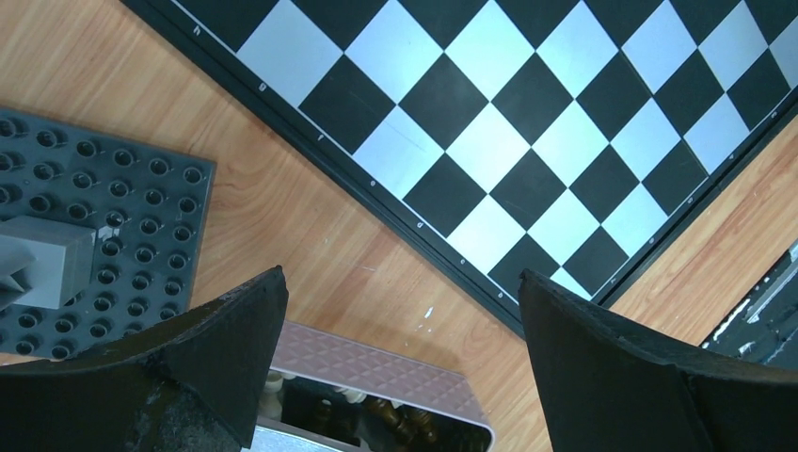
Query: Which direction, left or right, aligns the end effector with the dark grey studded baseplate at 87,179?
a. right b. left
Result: b. left
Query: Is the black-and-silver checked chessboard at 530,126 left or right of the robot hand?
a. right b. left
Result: a. right
